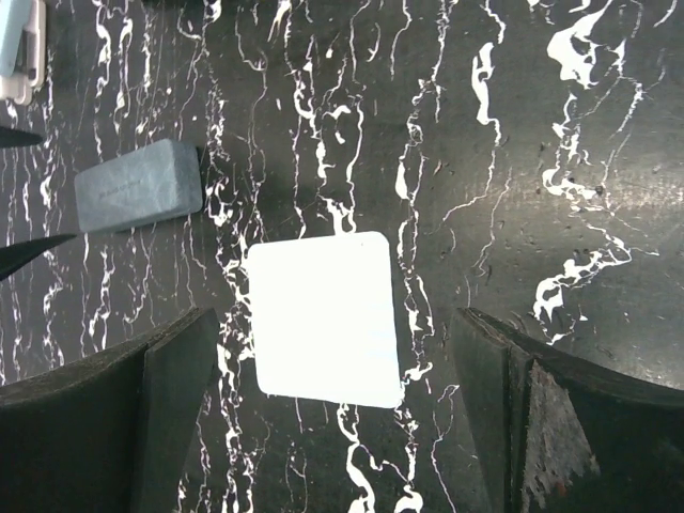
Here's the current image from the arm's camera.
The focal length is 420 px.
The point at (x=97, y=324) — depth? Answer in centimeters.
50.4cm
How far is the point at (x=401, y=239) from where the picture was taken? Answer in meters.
0.309m
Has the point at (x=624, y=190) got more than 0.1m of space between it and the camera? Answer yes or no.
yes
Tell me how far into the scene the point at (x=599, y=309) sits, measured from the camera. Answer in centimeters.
24.9cm
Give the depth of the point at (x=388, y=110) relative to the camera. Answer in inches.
12.2in
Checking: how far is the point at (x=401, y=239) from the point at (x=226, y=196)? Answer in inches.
7.0in
